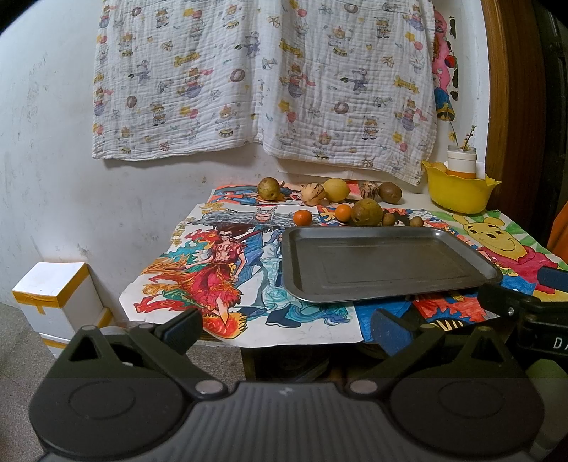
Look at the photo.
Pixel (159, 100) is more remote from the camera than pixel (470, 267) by 9 inches.
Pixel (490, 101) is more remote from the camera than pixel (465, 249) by 5 inches.
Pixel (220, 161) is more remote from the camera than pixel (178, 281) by 14 inches.
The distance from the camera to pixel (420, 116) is 22 inches.
